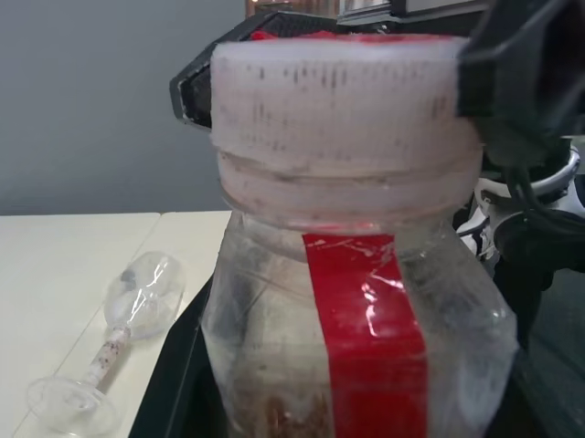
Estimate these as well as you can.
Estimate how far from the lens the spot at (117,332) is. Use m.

0.301 m.

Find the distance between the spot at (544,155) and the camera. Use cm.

Looks like 6.0 cm.

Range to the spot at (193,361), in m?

Roughly 0.061 m.

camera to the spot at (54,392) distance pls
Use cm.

The spot at (54,392) sits about 29.1 cm away.

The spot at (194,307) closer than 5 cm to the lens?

nope

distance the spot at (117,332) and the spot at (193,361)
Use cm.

I'd say 28.2 cm.

